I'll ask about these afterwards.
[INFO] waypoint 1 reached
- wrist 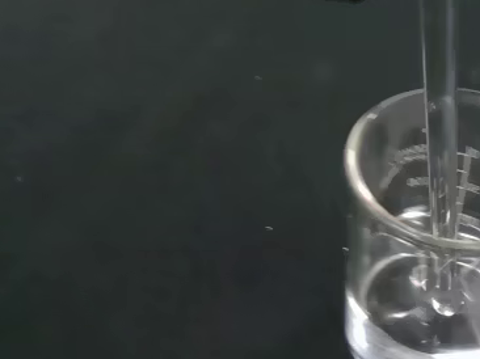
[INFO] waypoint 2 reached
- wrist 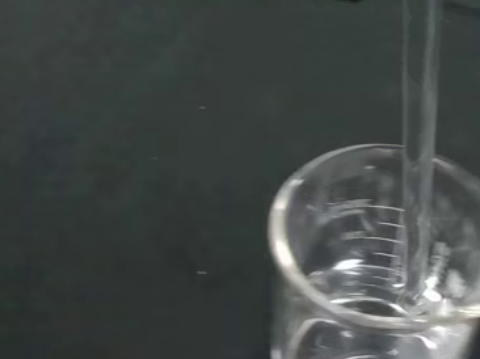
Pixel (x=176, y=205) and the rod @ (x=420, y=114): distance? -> It comes to 13.0 centimetres.
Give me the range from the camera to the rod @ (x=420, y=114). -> Around 39.2 centimetres.
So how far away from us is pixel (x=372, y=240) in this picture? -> Maybe 27.9 centimetres.
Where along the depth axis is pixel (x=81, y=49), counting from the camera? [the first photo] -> I'd say 44.1 centimetres.
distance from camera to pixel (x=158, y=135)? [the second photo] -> It's roughly 39.1 centimetres from the lens.
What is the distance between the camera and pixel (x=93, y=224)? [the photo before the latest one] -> It's roughly 35.7 centimetres from the lens.
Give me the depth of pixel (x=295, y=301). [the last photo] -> Depth: 23.2 centimetres.
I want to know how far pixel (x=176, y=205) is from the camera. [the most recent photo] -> Close to 36.1 centimetres.
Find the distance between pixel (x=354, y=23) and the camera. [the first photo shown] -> 44.2 centimetres, roughly.
